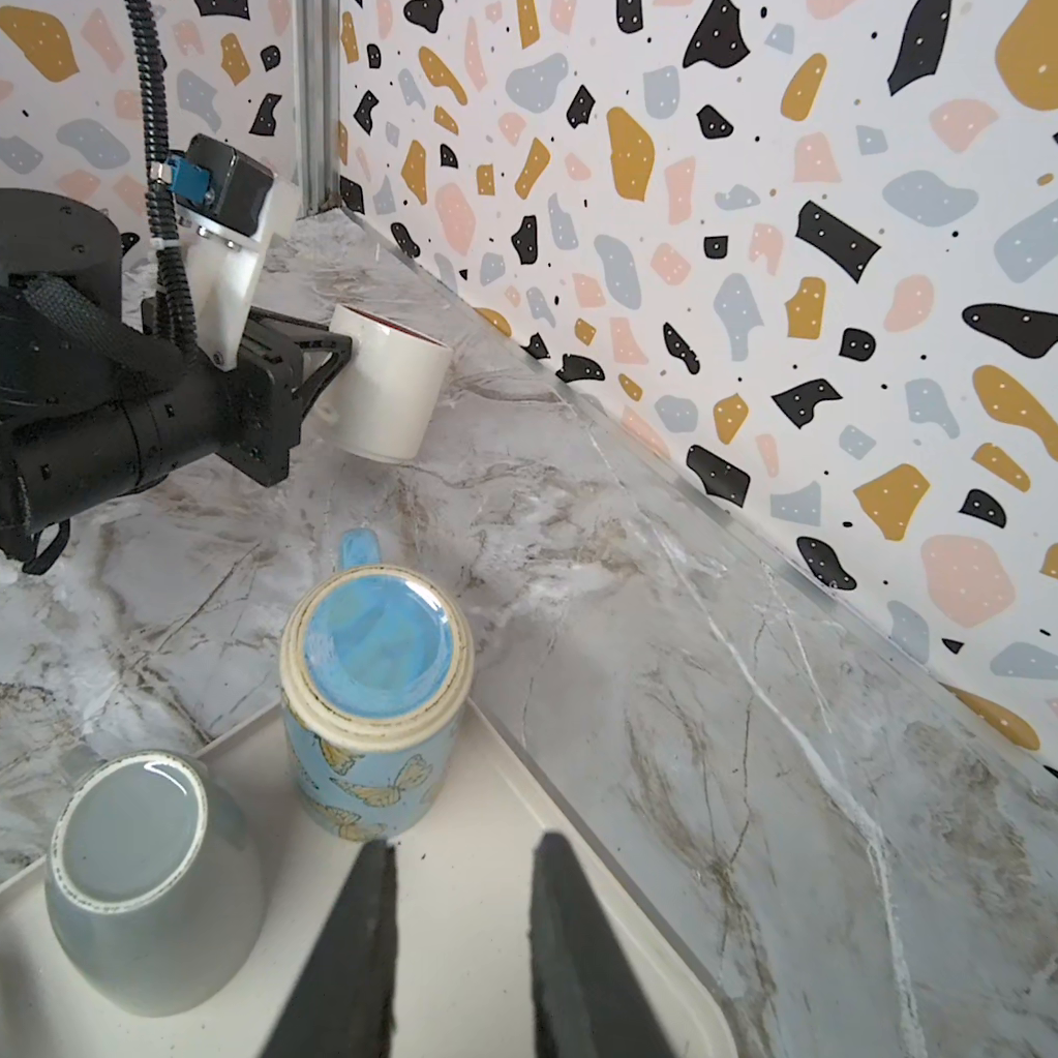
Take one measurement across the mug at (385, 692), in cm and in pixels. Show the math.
Real size ≈ 7.7 cm
Edge pixels: (279, 664), (461, 713)
Apparent size = √((461 - 279)² + (713 - 664)²) = 188 px
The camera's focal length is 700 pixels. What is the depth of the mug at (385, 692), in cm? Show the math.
Depth = focal length · real size / apparent size = 700 · 7.7 / 188 = 28.7 cm
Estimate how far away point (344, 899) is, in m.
0.08
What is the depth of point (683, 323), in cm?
53.8
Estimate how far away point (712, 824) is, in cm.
38.7
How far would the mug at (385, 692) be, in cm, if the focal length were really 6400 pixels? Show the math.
Depth = focal length · real size / apparent size = 6400 · 7.7 / 188 = 262.1 cm
